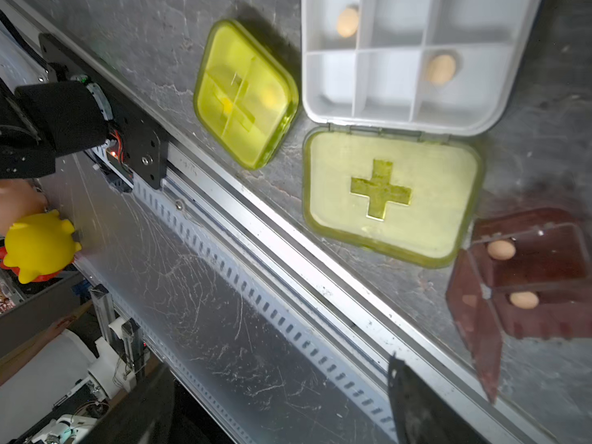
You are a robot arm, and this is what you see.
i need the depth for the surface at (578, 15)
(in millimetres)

106 millimetres.

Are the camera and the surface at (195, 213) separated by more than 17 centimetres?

Yep.

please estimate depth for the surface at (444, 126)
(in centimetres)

13.9 centimetres.

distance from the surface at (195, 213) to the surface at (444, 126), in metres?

0.243 metres.

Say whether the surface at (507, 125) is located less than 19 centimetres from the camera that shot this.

Yep.

